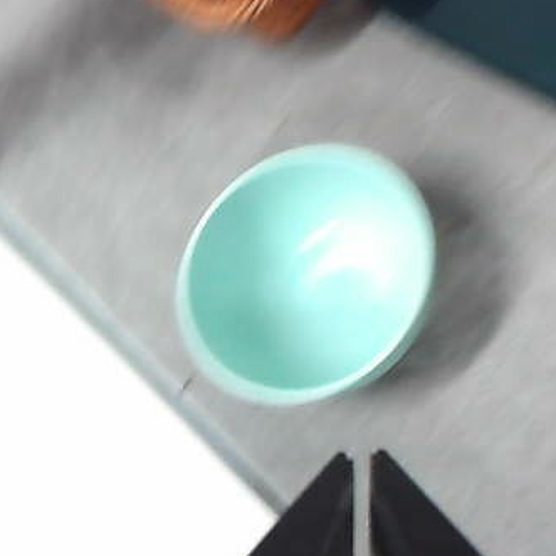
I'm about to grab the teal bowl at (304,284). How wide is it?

11.7 centimetres

